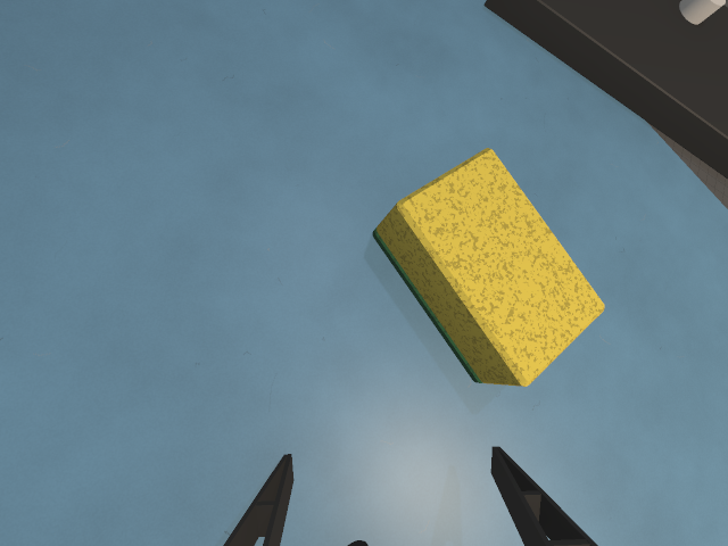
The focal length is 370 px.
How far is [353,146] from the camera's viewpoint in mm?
192

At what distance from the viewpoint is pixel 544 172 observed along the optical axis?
22.2cm

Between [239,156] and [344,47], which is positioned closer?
[239,156]

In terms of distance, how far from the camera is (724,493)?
20.2cm

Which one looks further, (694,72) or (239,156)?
(694,72)

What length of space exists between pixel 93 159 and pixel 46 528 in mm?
137

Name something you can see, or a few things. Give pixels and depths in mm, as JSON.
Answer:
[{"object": "box", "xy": [642, 61], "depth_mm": 237}, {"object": "cap", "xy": [698, 9], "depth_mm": 254}, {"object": "sponge", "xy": [488, 272], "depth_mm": 151}]

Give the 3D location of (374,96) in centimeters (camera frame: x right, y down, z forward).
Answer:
(0.6, -9.6, 20.3)

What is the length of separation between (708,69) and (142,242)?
36.3 centimetres

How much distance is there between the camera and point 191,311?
0.153m

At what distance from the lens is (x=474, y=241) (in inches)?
6.02

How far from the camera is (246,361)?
15.4 centimetres

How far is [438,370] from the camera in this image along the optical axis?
17.6 cm

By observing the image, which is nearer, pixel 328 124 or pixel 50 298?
pixel 50 298

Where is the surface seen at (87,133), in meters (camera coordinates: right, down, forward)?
(-0.118, -0.059, 0.159)

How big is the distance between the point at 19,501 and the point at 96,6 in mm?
206

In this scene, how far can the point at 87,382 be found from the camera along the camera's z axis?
0.138 meters

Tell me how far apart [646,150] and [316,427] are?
0.272 meters
